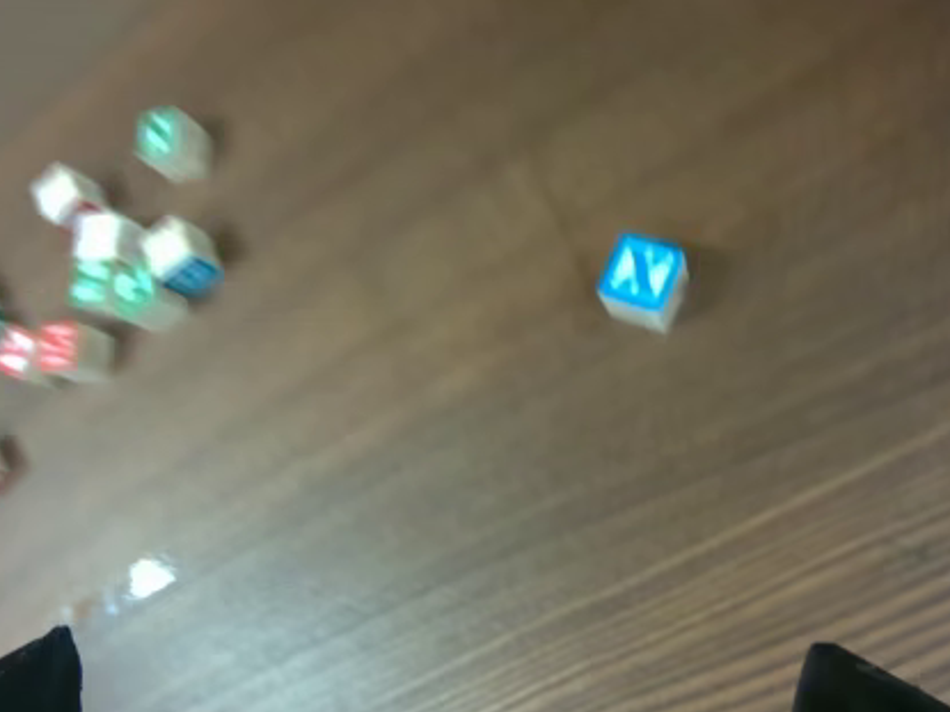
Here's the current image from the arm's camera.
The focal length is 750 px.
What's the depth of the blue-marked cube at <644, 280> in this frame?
32.6 cm

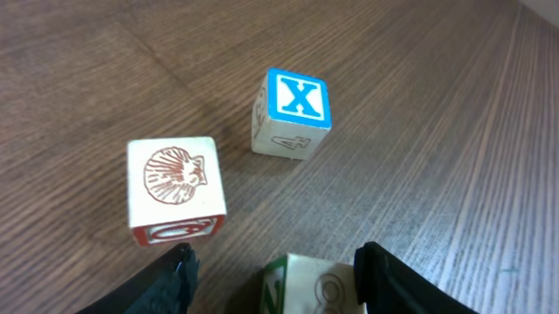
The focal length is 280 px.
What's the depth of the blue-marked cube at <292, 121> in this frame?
12.1 cm

